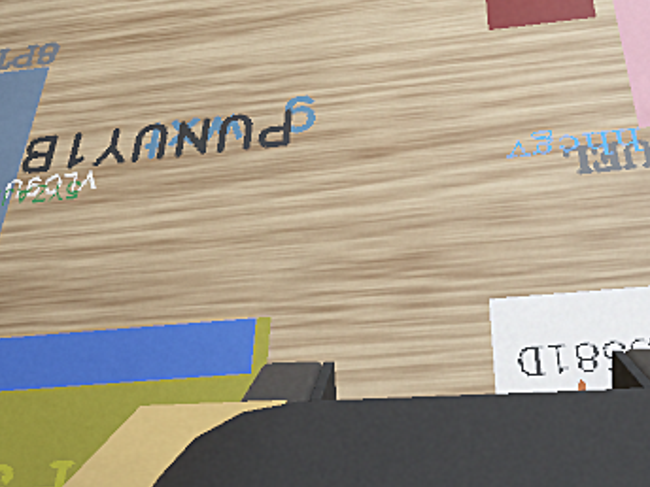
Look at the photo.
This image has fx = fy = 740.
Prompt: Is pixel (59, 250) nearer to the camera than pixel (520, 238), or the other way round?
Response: Pixel (520, 238).

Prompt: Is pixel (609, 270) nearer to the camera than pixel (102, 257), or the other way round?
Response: Pixel (609, 270).

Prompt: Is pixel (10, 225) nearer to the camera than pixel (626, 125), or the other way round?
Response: Pixel (626, 125).

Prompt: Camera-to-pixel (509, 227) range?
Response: 23.1 centimetres.

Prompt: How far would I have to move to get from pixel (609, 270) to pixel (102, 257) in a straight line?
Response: 16.7 centimetres.

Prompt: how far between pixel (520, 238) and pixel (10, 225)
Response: 18.0 centimetres.

